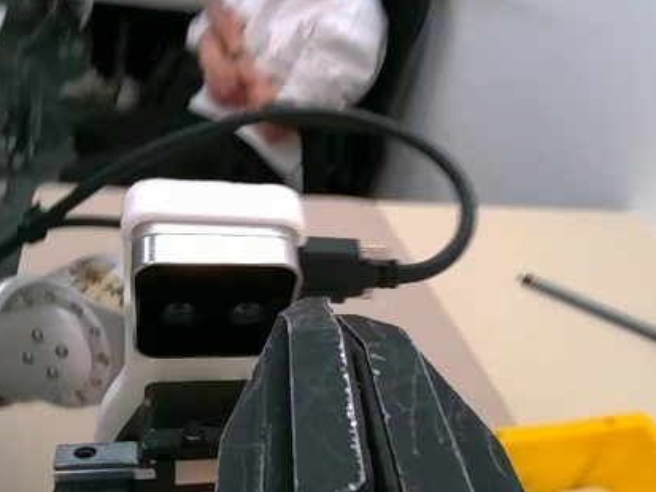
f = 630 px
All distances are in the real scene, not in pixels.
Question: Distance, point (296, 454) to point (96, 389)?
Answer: 0.233 metres

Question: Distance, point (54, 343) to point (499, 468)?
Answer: 0.235 metres

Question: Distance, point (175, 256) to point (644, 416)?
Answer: 0.374 metres

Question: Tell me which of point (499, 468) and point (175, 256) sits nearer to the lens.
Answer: Point (499, 468)

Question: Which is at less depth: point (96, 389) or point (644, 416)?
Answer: Point (96, 389)

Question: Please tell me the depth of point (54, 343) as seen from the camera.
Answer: 0.257 metres

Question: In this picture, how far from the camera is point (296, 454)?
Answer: 0.061 metres

